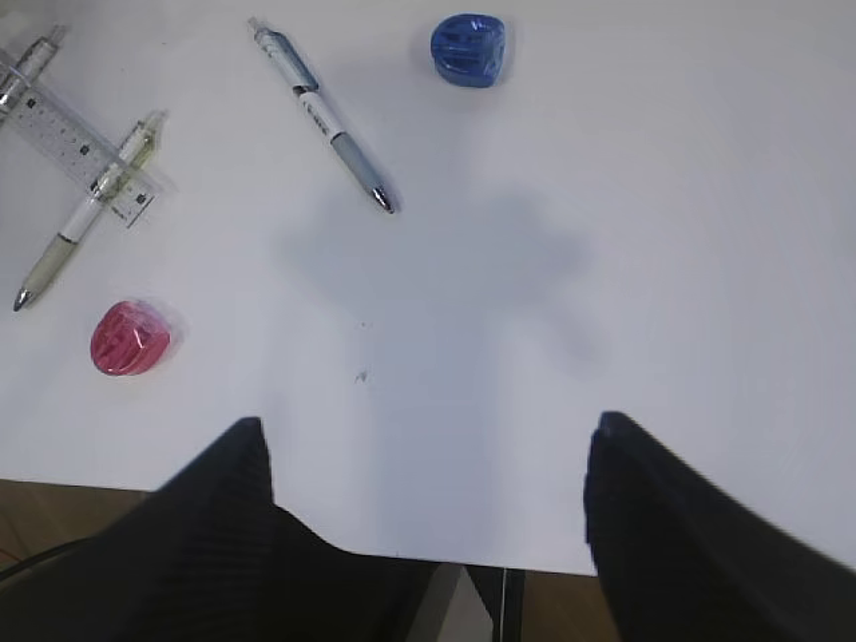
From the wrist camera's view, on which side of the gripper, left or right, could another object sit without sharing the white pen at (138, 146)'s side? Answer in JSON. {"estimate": "right"}
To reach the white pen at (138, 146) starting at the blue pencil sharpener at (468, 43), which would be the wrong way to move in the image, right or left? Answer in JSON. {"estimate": "right"}
